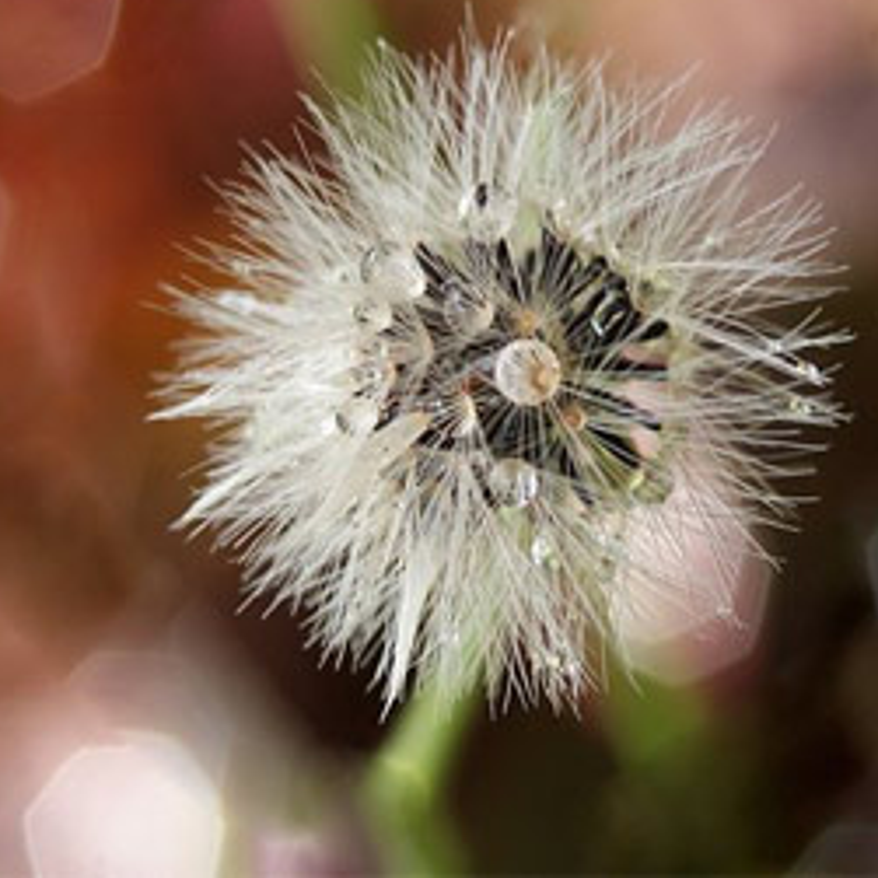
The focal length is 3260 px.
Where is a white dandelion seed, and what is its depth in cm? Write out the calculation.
Location: (501, 365)
Edge pixels: (250, 589), (753, 141)
Size in pixels = √((753 - 250)² + (589 - 141)²) = 674 px
Physical size ≈ 2.5 cm
Depth = focal length · physical size / size in pixels = 3260 · 2.5 / 674 = 12.1 cm
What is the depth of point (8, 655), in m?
0.17
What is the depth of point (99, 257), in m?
0.17
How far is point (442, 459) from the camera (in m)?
0.12
